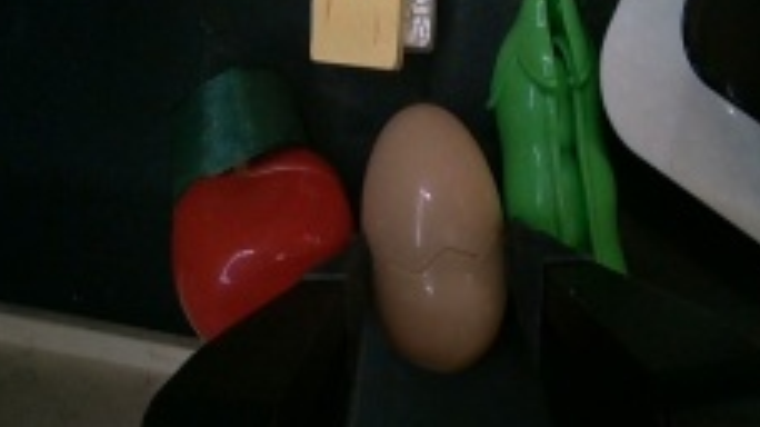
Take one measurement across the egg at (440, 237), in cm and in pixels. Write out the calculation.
Real size: about 3.8 cm
Endpoints: (365, 241), (502, 235)
Apparent size = sqrt((502 - 365)^2 + (241 - 235)^2) = 137 px
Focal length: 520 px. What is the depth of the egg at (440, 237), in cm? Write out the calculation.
Depth = focal length * real size / apparent size = 520 * 3.8 / 137 = 14.4 cm
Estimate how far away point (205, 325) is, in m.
0.150
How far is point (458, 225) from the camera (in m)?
0.137
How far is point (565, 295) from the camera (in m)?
0.103
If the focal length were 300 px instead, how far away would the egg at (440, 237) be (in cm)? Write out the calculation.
Depth = focal length * real size / apparent size = 300 * 3.8 / 137 = 8.3 cm
